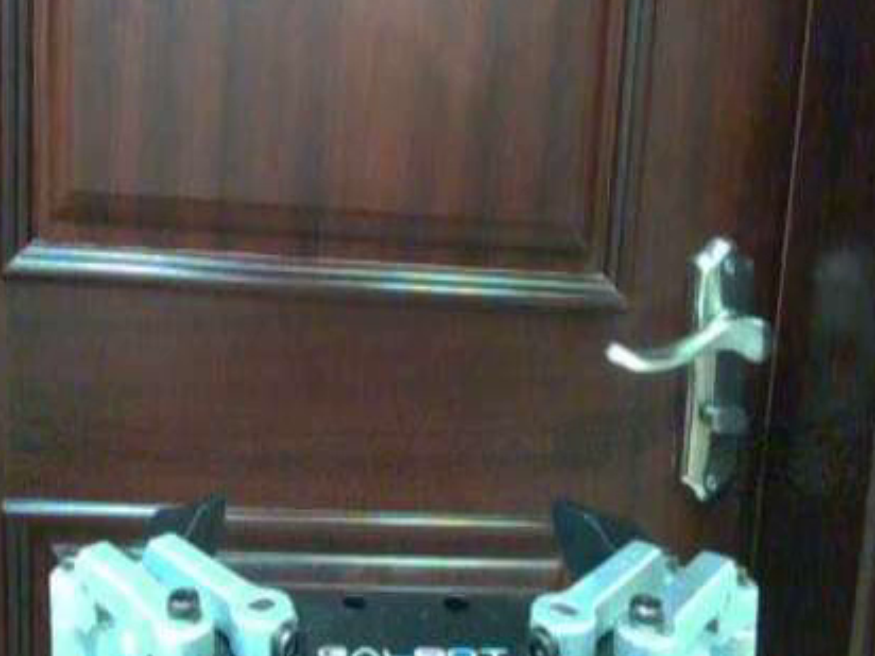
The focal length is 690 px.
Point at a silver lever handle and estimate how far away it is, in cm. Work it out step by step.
Position in the image: (744, 334)
Edges: (605, 351), (772, 333)
Apparent span = √((772 − 605)² + (351 − 333)²) = 168 px
Actual span ≈ 11.5 cm
Distance from the camera = focal length × actual span ÷ apparent span = 690 × 11.5 ÷ 168 = 47.2 cm
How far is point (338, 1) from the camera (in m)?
0.431
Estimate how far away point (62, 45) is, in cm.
41.9
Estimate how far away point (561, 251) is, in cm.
47.0
